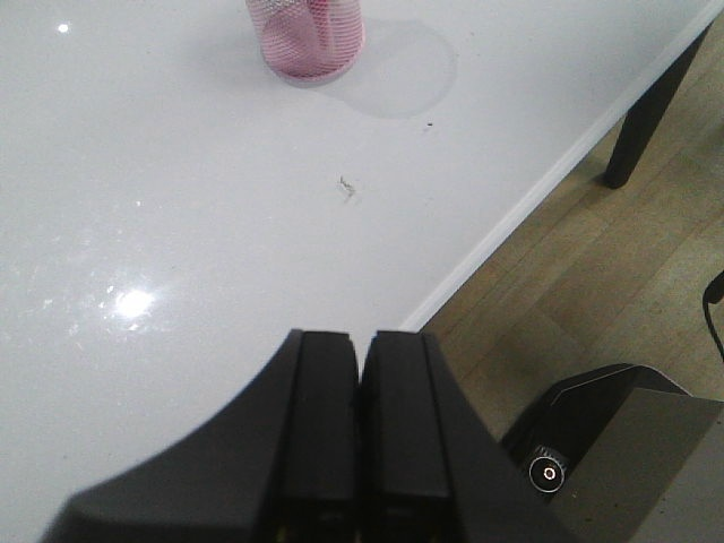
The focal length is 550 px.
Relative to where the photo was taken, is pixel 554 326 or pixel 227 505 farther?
pixel 554 326

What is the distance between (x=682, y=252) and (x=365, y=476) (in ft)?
4.12

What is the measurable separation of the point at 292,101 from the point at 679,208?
3.507 ft

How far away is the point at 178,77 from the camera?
42.7cm

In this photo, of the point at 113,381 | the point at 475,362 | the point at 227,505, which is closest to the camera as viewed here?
the point at 227,505

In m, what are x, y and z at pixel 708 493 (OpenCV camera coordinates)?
(0.349, 0.250, 0.562)

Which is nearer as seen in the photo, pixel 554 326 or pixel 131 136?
pixel 131 136

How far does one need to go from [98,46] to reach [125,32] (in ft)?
0.08

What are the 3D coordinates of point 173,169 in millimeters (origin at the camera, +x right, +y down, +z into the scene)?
(-134, -55, 394)

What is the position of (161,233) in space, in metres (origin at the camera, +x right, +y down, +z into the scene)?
(-0.136, -0.009, 0.374)

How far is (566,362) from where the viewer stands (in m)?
1.08

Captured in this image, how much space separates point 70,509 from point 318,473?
0.03 m

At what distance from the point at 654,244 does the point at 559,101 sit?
914mm

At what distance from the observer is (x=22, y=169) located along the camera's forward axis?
1.329 ft

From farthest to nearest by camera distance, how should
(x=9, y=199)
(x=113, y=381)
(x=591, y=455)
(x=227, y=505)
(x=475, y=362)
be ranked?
(x=475, y=362) → (x=591, y=455) → (x=9, y=199) → (x=113, y=381) → (x=227, y=505)

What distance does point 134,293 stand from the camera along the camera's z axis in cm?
35.8

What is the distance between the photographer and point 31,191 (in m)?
0.40

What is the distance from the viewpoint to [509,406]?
3.471 ft

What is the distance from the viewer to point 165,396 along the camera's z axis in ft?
1.08

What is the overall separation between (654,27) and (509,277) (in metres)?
0.80

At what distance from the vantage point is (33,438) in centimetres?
32.6

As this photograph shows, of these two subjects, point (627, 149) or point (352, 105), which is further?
point (627, 149)

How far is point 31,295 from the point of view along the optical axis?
1.192ft
